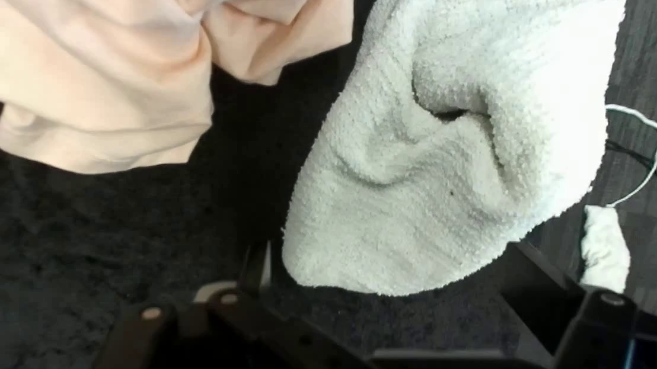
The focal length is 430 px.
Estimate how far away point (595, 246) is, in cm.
152.9
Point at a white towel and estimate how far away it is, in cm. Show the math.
Location: (440, 176)
Opposite edges: (328, 114), (602, 153)
Span in the image = sqrt((602 - 328)^2 + (153 - 114)^2) = 277 px
Actual span: about 13.5 cm
Depth = focal length * actual span / span in the image = 430 * 13.5 / 277 = 21.0 cm
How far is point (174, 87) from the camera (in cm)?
17.0
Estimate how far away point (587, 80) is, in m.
0.212
